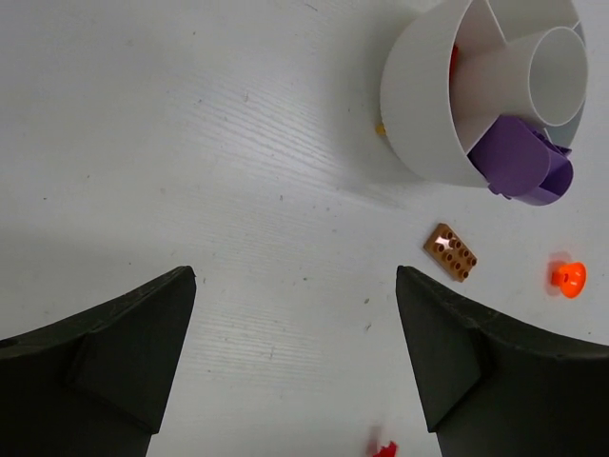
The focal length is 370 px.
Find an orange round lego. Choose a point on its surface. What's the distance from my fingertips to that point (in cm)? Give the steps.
Where the fingertips would meet: pixel (292, 274), depth ≈ 14.9 cm
Orange round lego: pixel (569, 275), depth ≈ 46.0 cm
Ahead = object depth - fingertip depth = 46.0 - 14.9 = 31.1 cm
Right of the fingertips ≈ 33.3 cm
Down from the fingertips ≈ 3.6 cm
Distance = √(ahead² + right² + down²) = √(31.1² + 33.3² + 3.6²) = 45.7 cm
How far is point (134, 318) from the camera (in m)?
0.100
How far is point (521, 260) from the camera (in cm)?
44.0
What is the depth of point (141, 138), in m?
0.251
